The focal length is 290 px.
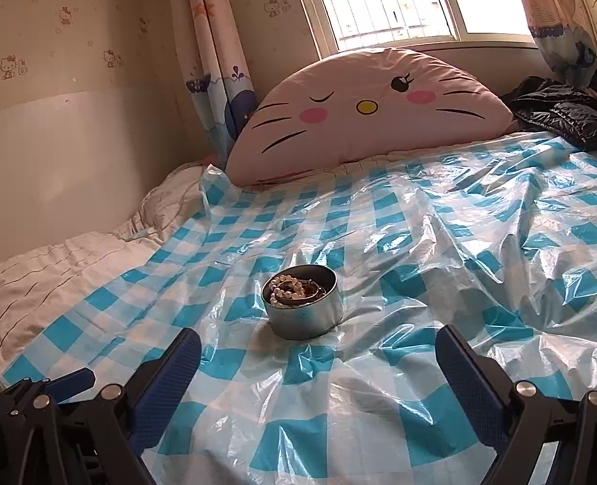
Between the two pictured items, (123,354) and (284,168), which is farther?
(284,168)

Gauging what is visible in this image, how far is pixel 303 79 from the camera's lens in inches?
38.27

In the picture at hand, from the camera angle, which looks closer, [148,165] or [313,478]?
[313,478]

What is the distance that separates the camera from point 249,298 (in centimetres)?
41.7

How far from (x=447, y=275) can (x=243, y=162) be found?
0.903 meters

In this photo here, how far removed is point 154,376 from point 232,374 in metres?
0.232

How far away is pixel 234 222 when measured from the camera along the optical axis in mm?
820

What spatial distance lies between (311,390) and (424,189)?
0.554 meters

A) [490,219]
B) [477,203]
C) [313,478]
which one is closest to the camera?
[313,478]

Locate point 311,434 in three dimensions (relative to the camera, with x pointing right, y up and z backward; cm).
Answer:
(0.7, -14.1, -17.9)

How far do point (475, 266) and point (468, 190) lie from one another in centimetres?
36.1

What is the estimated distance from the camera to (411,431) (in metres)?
0.156

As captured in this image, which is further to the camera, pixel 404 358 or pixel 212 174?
pixel 212 174

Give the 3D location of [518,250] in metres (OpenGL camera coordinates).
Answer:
(0.266, -0.008, -0.275)

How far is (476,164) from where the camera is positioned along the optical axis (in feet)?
2.156

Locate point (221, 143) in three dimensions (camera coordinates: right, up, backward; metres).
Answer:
(-0.311, 0.392, -1.078)

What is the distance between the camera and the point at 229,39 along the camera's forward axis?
98.2 cm

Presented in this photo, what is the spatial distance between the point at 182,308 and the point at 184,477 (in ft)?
1.076

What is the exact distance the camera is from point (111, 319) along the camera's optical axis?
39.8 cm

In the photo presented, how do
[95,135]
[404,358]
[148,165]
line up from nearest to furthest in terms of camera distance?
[404,358] → [95,135] → [148,165]

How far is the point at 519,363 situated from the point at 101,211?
3.660 ft

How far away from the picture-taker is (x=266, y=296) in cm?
36.1

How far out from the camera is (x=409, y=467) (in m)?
0.134
